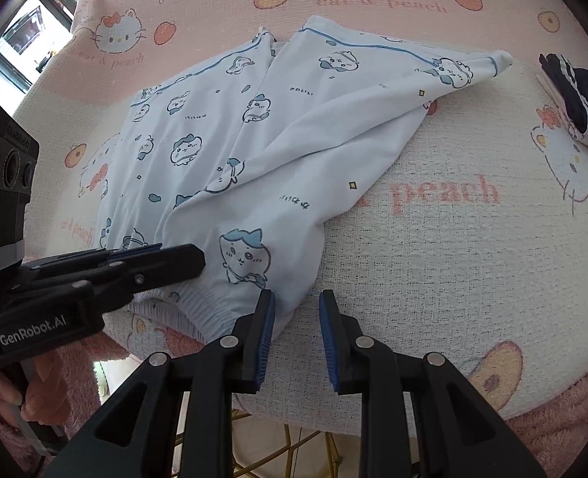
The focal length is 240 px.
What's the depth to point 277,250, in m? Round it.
0.12

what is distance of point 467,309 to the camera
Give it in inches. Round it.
4

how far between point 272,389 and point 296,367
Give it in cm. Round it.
2

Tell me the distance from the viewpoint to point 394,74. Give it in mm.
136

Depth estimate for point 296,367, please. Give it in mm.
118

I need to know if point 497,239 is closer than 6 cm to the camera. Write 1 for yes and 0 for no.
0

